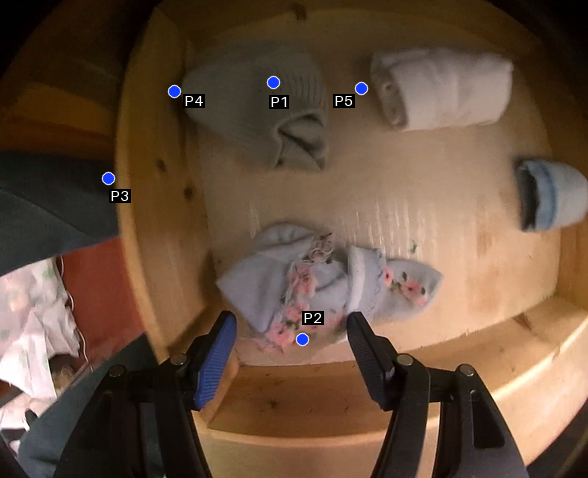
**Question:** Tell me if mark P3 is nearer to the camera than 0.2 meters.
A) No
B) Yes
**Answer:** B) Yes

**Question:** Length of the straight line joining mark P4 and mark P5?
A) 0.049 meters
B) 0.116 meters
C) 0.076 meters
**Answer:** B) 0.116 meters

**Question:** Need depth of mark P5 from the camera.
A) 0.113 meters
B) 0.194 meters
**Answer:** A) 0.113 meters

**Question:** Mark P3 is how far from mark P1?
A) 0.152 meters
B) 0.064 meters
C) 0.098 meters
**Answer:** C) 0.098 meters

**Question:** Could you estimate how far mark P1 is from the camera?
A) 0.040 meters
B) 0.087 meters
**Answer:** B) 0.087 meters

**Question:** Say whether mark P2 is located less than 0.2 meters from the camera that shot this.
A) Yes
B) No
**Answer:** A) Yes

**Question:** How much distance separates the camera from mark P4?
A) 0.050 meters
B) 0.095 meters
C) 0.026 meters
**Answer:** B) 0.095 meters

